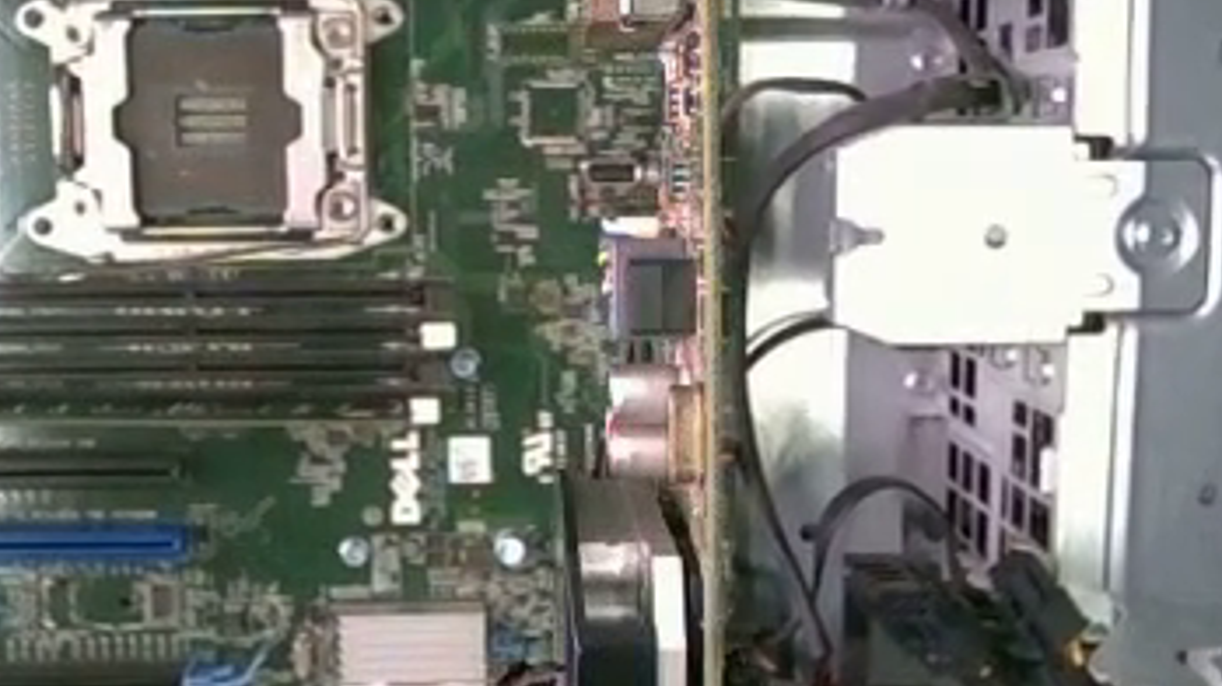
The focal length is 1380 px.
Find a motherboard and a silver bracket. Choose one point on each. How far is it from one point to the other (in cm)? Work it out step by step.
Motherboard: at (176, 257), depth ≈ 37.6 cm
Silver bracket: at (978, 232), depth ≈ 30.3 cm
Gap across the image ≈ 19.7 cm
Depth gap = 37.6 - 30.3 = 7.3 cm
Distance = √(gap across the image² + depth gap²) = √(19.7² + 7.3²) = 21.0 cm
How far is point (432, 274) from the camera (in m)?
0.38
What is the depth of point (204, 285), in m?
0.38
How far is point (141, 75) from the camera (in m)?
0.37
